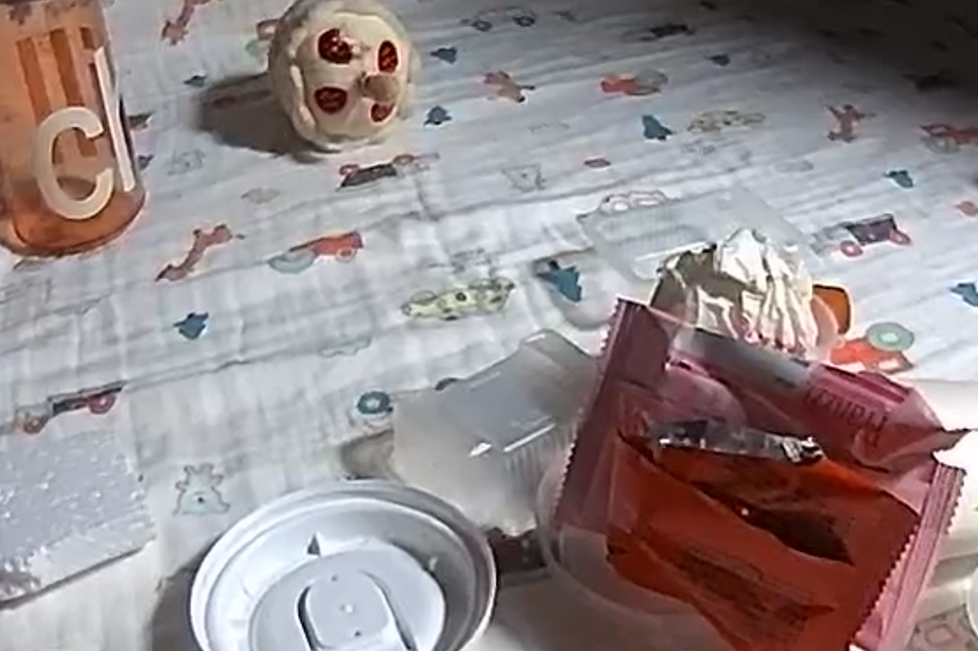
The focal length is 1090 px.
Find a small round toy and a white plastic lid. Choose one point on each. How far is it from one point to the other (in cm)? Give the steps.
Small round toy: at (336, 67), depth ≈ 55.4 cm
White plastic lid: at (336, 600), depth ≈ 34.3 cm
Offset across the image ≈ 24.2 cm
Depth offset = 55.4 − 34.3 = 21.1 cm
Total distance = √(offset across the image² + depth offset²) = √(24.2² + 21.1²) = 32.1 cm
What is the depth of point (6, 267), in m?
0.518
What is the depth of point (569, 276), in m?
0.491
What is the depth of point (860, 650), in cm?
32.2
